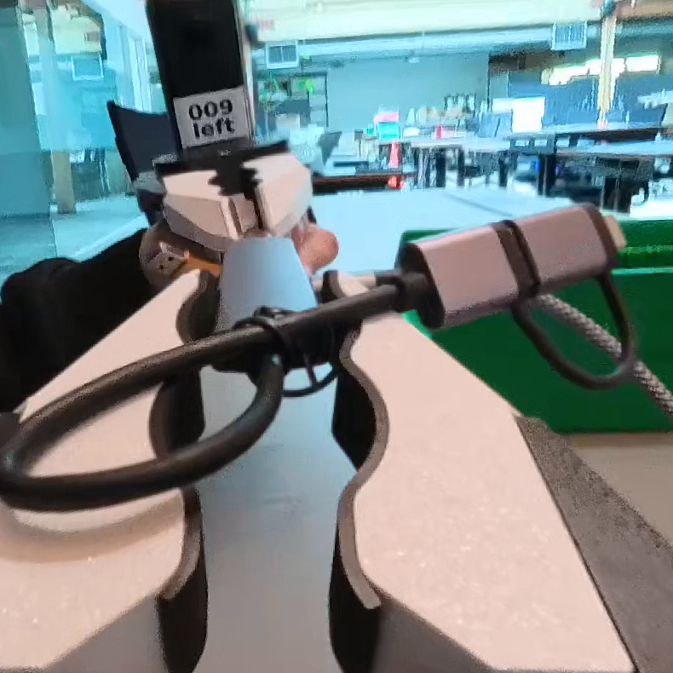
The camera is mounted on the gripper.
**Question:** How far away from the viewer does the spot at pixel <612, 381> sit?
**Answer:** Around 187 mm.

**Question:** farther from camera: the spot at pixel <590, 606> than the spot at pixel <132, 248>? Return a boolean.
**Answer:** False

**Question:** Quick one: the spot at pixel <58, 272> nearer the lens than the spot at pixel <100, 466>? Return a boolean.
**Answer:** False

